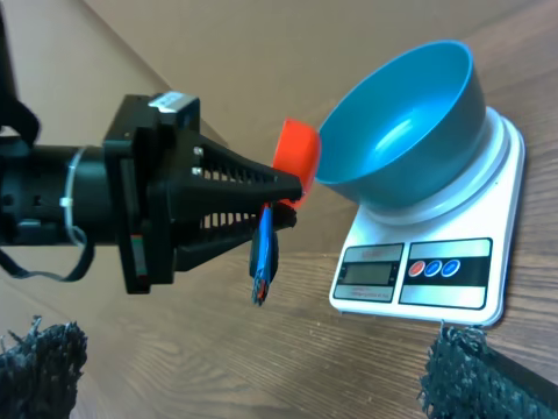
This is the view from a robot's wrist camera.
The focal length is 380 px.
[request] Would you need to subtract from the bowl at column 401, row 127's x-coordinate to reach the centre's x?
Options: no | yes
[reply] yes
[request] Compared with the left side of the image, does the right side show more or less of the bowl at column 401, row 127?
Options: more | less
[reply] more
